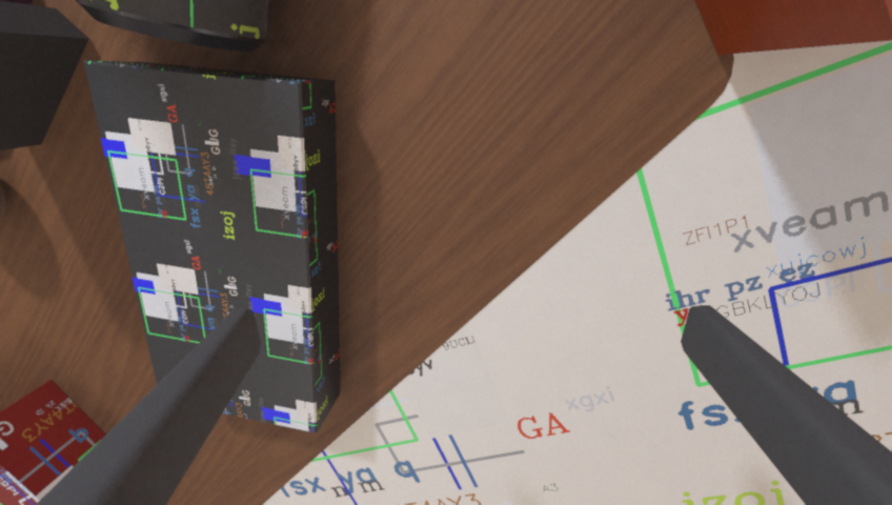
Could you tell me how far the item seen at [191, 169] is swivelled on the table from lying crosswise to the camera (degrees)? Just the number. 85
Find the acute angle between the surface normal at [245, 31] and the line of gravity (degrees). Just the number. 81
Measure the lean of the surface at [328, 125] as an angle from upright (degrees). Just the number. 0
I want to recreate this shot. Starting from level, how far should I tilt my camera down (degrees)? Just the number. 65
